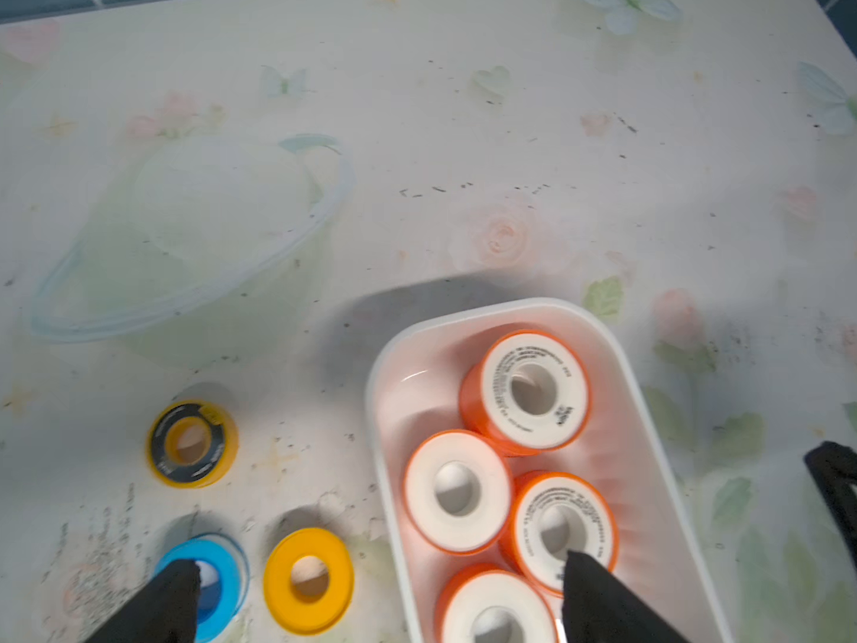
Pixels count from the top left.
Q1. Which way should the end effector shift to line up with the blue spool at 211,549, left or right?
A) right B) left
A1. B

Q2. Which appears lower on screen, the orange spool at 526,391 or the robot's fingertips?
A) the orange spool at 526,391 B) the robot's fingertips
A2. B

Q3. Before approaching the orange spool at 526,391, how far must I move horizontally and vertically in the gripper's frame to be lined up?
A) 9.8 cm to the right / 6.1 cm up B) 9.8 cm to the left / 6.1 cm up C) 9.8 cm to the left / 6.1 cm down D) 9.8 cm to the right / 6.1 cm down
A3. D

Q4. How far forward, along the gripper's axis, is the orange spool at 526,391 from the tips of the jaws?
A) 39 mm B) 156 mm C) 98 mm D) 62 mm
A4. B

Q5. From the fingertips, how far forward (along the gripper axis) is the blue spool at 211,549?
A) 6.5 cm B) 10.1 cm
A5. B

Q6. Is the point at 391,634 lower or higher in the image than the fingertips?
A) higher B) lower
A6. B

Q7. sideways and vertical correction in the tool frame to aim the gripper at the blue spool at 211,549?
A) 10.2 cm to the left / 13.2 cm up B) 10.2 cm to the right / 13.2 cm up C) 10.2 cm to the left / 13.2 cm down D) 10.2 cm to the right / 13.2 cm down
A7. C

